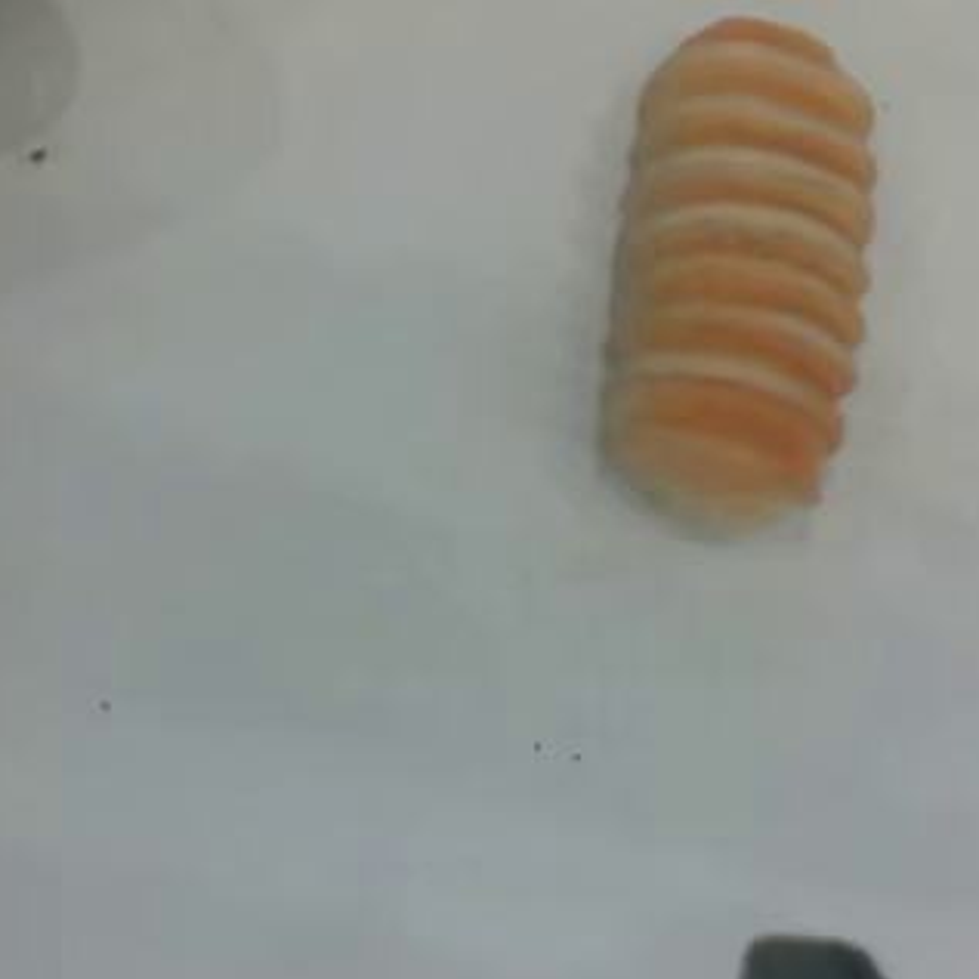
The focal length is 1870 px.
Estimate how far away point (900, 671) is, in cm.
46.1
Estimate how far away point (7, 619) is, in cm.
46.6
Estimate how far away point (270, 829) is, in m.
0.442
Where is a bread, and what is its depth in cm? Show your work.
Pixel: (745, 226)
Edge pixels: (617, 261), (866, 286)
Apparent size = √((866 − 617)² + (286 − 261)²) = 250 px
Physical size ≈ 6.2 cm
Depth = focal length × physical size ÷ apparent size = 1870 × 6.2 ÷ 250 = 46.4 cm
